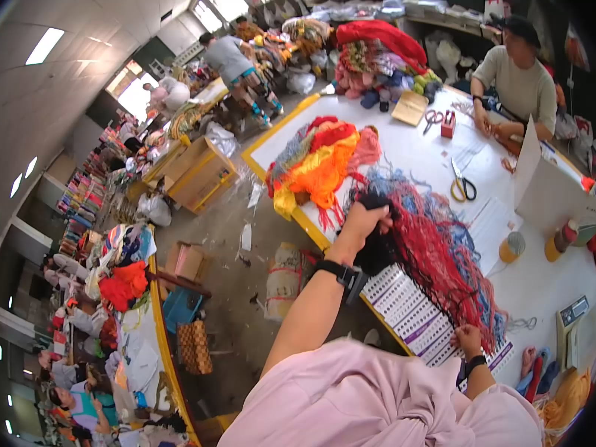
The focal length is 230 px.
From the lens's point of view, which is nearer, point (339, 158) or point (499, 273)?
point (499, 273)

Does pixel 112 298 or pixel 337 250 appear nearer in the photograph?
pixel 337 250

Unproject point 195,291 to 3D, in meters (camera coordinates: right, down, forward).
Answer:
(-0.920, 0.615, 1.851)

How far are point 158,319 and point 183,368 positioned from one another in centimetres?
47.5

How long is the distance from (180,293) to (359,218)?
6.335 ft

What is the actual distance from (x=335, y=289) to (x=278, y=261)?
2.711 feet

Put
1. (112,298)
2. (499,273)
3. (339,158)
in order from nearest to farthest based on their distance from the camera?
(499,273)
(339,158)
(112,298)

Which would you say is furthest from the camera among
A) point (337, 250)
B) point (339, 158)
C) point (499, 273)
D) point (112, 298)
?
point (112, 298)

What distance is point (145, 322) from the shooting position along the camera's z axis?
3.869 ft

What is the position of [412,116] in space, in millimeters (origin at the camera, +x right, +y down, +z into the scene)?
(583, -537, 960)

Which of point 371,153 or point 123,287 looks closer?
point 371,153

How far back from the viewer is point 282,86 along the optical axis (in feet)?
11.576

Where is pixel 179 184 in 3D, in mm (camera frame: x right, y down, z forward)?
(-1277, -429, 2233)

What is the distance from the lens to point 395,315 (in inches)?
25.50

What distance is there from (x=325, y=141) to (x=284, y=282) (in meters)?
0.702

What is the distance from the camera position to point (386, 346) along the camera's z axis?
3.816 ft

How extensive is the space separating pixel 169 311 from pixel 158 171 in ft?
6.151

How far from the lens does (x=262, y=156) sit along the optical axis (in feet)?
4.425

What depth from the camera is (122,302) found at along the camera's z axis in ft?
4.288

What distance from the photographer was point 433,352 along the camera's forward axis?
20.87 inches

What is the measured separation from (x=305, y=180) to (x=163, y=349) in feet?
3.945

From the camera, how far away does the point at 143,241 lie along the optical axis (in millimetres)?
1459

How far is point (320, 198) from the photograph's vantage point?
967 mm
